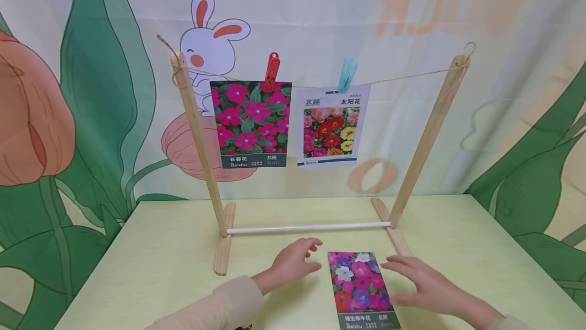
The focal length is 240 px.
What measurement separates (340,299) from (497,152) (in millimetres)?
579

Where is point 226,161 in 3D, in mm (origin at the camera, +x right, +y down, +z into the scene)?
(-125, -4, 422)

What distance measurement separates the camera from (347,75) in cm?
34.8

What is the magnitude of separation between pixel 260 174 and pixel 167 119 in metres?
0.28

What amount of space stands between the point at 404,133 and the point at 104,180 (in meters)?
0.74

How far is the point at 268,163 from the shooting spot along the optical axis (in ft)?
1.44

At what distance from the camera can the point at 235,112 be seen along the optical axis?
0.37 metres

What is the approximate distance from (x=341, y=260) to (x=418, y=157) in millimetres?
306

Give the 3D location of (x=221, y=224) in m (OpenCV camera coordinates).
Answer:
(-0.175, 0.150, 0.549)

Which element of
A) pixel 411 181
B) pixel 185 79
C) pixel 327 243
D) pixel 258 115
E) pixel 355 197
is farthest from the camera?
pixel 355 197

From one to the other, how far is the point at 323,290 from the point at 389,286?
0.451 ft

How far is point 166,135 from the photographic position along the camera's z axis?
0.55 meters

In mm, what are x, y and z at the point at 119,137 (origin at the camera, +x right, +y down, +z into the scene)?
(-402, -66, 548)

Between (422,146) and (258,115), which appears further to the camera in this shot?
(422,146)

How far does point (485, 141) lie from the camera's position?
0.65m

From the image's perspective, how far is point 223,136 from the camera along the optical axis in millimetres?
386

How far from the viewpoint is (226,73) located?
475 mm

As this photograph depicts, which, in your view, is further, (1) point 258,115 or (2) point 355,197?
(2) point 355,197

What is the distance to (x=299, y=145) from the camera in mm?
433

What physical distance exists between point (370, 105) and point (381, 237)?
1.186ft

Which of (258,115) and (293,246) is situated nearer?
(258,115)

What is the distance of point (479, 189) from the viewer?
0.73m

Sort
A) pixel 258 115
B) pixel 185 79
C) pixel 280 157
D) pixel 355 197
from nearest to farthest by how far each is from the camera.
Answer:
1. pixel 185 79
2. pixel 258 115
3. pixel 280 157
4. pixel 355 197
